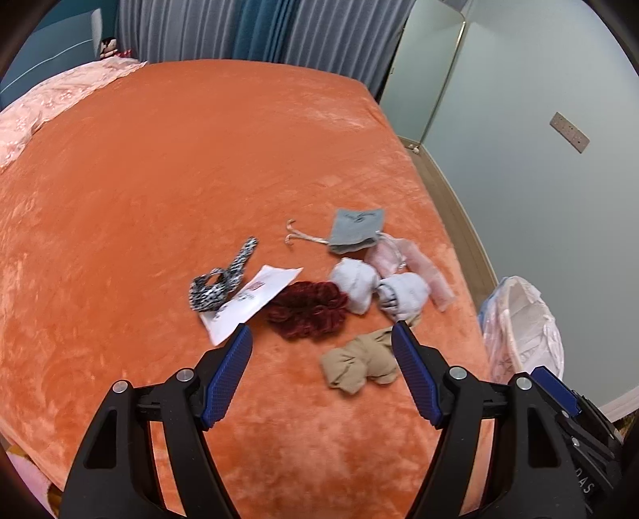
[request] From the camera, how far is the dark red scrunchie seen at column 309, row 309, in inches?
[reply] In camera coordinates, the dark red scrunchie seen at column 309, row 309 has a depth of 9.7 in.
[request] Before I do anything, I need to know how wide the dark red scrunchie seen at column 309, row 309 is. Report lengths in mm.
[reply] The dark red scrunchie seen at column 309, row 309 is approximately 56 mm in width.
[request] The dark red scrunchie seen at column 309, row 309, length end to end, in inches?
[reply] Along its longest axis, the dark red scrunchie seen at column 309, row 309 measures 3.1 in.
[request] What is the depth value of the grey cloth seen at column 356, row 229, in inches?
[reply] The distance between the lens and the grey cloth seen at column 356, row 229 is 13.2 in.
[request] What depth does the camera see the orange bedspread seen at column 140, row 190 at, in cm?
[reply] The orange bedspread seen at column 140, row 190 sits 30.8 cm from the camera.
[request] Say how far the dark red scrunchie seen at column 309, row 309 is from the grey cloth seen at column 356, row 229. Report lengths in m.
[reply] Between the dark red scrunchie seen at column 309, row 309 and the grey cloth seen at column 356, row 229, the distance is 0.141 m.
